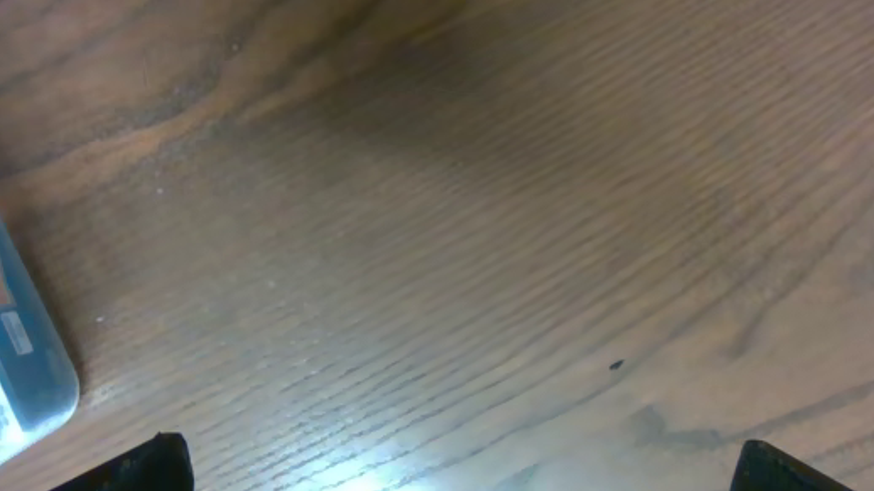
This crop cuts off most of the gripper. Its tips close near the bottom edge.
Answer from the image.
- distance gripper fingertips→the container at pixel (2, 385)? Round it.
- 7 inches
